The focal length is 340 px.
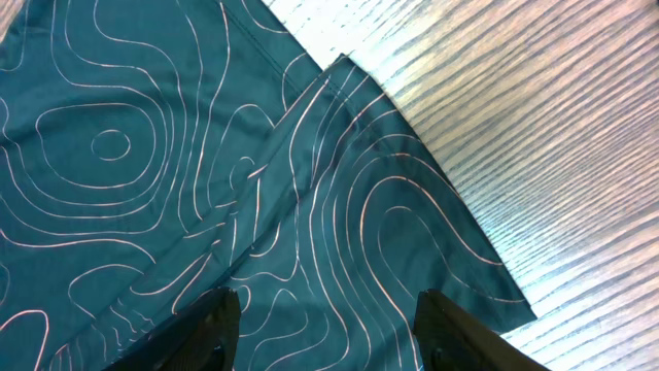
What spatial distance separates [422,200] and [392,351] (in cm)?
10.9

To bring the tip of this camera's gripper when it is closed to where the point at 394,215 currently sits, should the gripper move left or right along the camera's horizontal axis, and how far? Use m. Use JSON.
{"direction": "right", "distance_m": 0.042}

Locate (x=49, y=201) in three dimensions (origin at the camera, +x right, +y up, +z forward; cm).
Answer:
(-20.5, -1.3, 24.5)

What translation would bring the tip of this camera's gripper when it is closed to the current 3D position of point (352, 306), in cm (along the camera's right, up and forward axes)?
(1.8, -4.7, 12.9)

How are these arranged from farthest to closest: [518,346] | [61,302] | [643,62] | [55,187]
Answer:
[61,302], [55,187], [518,346], [643,62]

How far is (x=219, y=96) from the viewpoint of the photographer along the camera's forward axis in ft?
0.672

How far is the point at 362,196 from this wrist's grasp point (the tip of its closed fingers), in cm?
11.7

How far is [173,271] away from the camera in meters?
0.243

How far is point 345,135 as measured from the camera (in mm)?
199

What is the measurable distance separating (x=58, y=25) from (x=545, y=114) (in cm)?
29.6

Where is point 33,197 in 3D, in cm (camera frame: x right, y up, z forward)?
(-21.8, -1.0, 24.6)

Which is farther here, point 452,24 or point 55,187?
point 55,187

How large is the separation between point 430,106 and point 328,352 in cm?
18.0

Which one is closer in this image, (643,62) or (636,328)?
(643,62)

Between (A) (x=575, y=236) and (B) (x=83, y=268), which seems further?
(B) (x=83, y=268)

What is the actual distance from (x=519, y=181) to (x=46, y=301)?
0.362 metres

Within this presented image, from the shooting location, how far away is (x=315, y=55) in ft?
0.623

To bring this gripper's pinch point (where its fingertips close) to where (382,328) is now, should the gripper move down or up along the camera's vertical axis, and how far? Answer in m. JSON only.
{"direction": "down", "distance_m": 0.062}

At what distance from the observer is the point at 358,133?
19.7 centimetres

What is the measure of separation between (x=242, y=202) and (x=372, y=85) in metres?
0.110

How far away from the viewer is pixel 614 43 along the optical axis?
166 millimetres

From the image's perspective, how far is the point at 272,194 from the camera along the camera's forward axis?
215 millimetres

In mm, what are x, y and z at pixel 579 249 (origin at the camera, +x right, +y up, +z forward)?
(149, -39, 194)

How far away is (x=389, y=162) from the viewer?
0.199 metres

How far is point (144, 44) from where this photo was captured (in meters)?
0.204

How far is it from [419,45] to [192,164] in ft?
0.515

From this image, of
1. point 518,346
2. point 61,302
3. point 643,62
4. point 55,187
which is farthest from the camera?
point 61,302
